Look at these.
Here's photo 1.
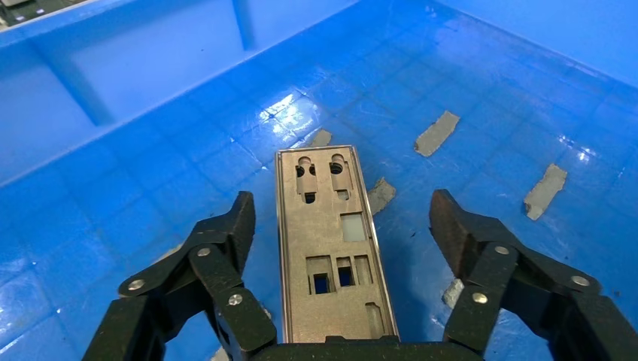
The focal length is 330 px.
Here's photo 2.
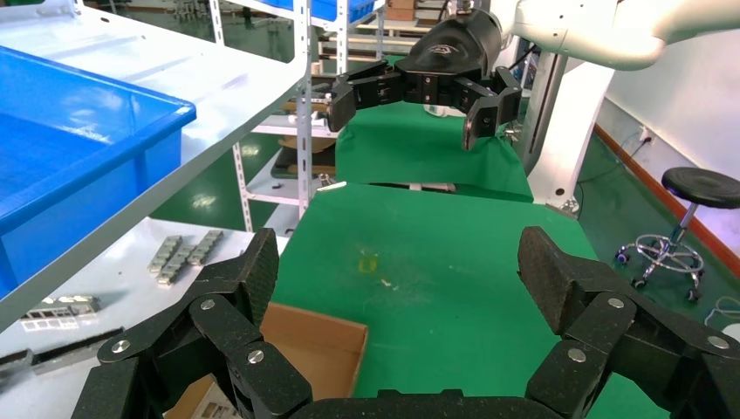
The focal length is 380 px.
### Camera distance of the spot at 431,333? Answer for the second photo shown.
57.8 centimetres from the camera.

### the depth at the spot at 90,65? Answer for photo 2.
About 56.1 centimetres from the camera.

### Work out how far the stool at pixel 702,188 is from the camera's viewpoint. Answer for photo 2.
Close to 169.1 centimetres.

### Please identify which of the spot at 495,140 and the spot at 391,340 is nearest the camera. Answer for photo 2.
The closer one is the spot at 391,340.

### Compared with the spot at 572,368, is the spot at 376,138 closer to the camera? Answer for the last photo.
no

